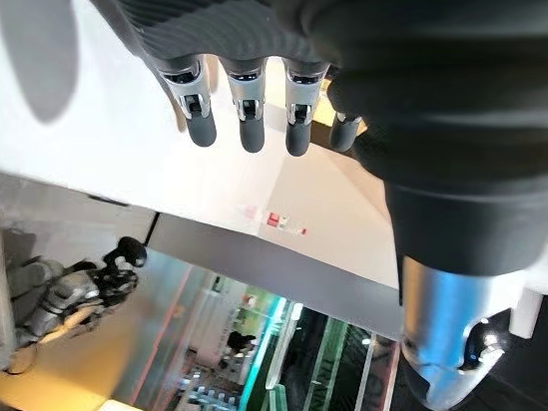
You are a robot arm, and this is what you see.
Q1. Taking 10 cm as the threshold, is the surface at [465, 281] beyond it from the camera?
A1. No.

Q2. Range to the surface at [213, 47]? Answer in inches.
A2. 3.6 in.

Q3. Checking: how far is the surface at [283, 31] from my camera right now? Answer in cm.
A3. 8.4 cm.

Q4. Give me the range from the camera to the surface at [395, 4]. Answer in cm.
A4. 5.2 cm.

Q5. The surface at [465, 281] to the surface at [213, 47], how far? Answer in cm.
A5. 9.0 cm.

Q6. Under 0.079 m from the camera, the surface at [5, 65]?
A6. No.

